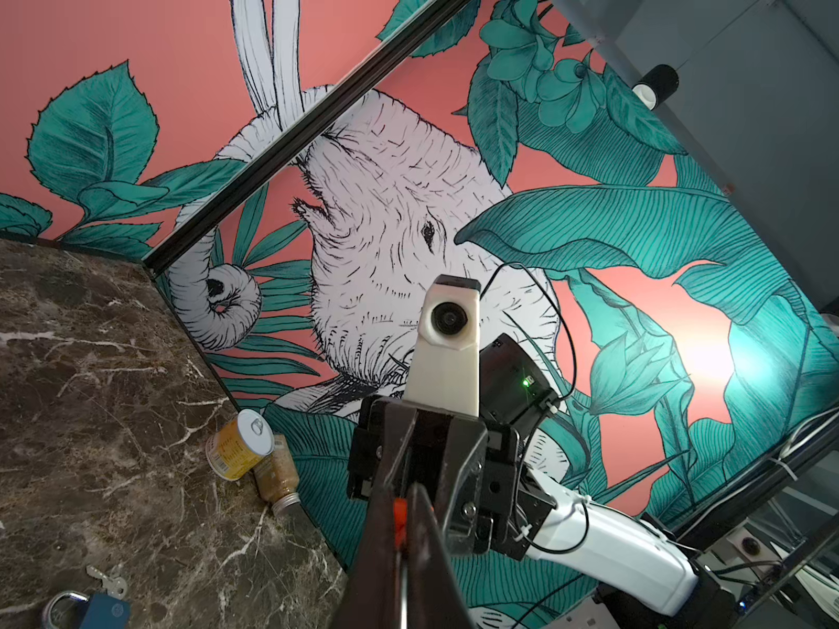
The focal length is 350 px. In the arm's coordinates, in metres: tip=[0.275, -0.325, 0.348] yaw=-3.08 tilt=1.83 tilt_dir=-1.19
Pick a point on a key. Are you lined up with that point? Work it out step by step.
Key: pixel (108, 579)
Spot straight below the gripper: below the picture
Offset right in the picture ≈ -0.020 m
Offset up in the picture ≈ 0.225 m
Picture right, in the arm's axes = (cos(yaw), sin(yaw)) = (cos(-3.08), sin(-3.08)) = (-0.998, -0.062)
Picture up, in the arm's axes = (-sin(yaw), cos(yaw)) = (0.062, -0.998)
Move = offset right × picture right + offset up × picture up = -0.020 × (-0.998, -0.062) + 0.225 × (0.062, -0.998) = (0.034, -0.223) m
Target = tip + move = (0.275, -0.325) + (0.034, -0.223) = (0.309, -0.548) m
Distance to move = √(0.034² + (-0.223)²) = 0.226 m
Lined up (within 0.02 m)? 0.226 ≥ 0.02, so no
